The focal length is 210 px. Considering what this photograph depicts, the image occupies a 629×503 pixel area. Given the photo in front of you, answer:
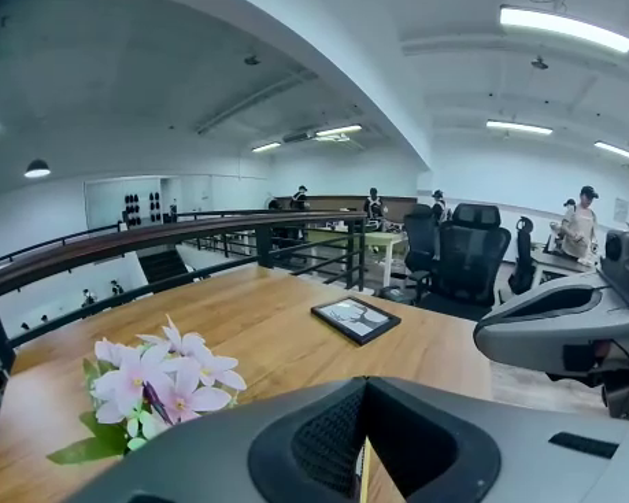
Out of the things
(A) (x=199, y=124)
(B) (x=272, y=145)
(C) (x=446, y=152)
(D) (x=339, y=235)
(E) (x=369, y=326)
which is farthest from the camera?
(B) (x=272, y=145)

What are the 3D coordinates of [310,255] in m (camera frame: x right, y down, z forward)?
(-0.059, 0.055, 2.903)

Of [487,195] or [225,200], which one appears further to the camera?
[225,200]

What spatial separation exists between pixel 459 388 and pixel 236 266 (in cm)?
109.9

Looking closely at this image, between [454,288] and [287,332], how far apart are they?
1.362 m

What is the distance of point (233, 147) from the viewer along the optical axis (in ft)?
21.256

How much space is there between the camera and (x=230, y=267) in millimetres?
1098

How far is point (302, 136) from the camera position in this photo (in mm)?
5254

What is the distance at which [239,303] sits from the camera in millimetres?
643

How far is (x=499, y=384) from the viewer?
0.869 meters

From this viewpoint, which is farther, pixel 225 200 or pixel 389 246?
pixel 225 200

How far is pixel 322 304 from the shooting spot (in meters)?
0.600

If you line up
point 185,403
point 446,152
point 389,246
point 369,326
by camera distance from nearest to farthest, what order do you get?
1. point 185,403
2. point 369,326
3. point 389,246
4. point 446,152

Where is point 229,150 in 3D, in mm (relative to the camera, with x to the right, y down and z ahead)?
(-2737, -3193, 6406)

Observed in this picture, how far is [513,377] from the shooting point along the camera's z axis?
88.2cm

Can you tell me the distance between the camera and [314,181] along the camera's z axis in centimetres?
617.9

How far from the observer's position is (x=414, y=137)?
3100mm

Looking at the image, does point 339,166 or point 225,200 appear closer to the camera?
point 339,166

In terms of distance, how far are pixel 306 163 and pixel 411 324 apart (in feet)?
21.250

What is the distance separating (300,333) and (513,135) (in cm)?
574.4

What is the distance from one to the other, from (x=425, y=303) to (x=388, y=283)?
998 millimetres

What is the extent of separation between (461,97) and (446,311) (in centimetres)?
412.0

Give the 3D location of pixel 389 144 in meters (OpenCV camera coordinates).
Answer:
(1.799, -2.802, 4.885)
